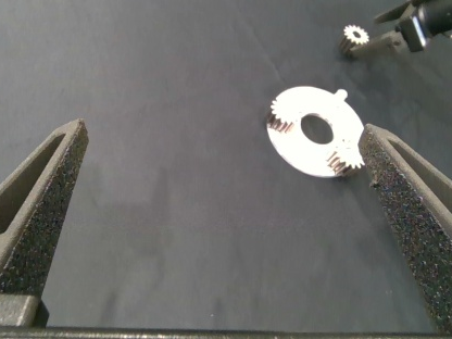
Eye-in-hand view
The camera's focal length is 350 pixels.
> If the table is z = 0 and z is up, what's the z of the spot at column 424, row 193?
30.8 cm
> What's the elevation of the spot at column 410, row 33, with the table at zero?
10.6 cm
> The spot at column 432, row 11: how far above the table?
13.3 cm
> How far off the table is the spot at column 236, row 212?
0.0 cm
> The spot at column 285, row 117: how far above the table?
2.4 cm
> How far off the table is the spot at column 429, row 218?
30.8 cm
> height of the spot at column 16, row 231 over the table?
30.2 cm
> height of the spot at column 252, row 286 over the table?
0.0 cm
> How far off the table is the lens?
38.4 cm
